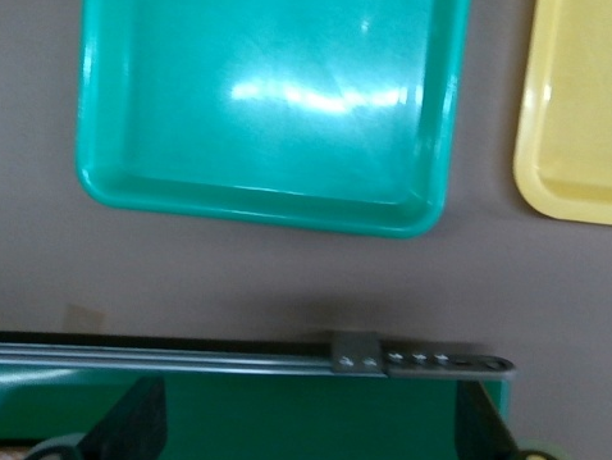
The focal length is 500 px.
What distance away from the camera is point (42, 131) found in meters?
0.372

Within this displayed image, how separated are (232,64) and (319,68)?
62 mm

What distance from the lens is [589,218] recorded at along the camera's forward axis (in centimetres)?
32.7

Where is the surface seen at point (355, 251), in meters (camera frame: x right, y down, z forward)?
(0.037, 0.016, 0.364)

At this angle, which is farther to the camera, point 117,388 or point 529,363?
point 529,363

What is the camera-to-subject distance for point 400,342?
1.219 feet

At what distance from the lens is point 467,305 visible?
1.188 ft

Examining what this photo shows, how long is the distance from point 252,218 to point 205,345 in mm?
112

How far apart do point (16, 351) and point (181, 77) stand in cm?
21.2

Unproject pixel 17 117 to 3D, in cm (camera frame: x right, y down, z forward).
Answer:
(-20.8, -8.2, 37.2)

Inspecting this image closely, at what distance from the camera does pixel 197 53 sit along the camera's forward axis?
352mm

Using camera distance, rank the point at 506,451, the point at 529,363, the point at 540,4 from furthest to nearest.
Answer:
the point at 529,363
the point at 540,4
the point at 506,451

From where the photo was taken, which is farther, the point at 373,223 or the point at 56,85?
the point at 56,85

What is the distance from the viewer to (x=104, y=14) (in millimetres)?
337

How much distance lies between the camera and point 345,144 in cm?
35.2

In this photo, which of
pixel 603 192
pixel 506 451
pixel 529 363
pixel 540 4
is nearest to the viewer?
pixel 506 451

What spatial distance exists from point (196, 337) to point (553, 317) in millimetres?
269

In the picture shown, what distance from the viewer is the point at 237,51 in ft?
1.144

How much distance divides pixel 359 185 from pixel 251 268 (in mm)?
101

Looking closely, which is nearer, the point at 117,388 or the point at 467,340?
the point at 117,388

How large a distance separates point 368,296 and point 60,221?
0.770 feet

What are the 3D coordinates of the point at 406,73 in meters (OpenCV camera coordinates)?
(0.071, -0.110, 0.339)

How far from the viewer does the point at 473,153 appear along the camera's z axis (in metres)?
0.344
